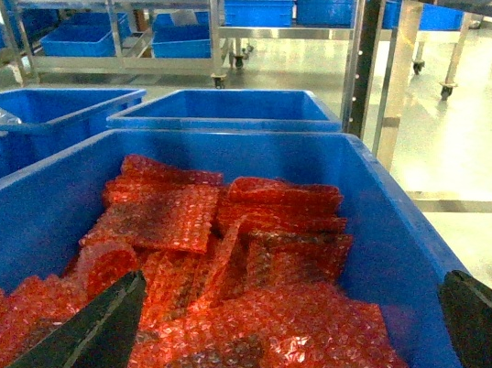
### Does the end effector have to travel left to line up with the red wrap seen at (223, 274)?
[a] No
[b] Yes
b

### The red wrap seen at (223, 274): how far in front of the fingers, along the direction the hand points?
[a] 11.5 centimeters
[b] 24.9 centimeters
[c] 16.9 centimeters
c

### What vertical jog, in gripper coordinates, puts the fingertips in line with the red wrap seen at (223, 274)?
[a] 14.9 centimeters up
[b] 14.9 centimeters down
b

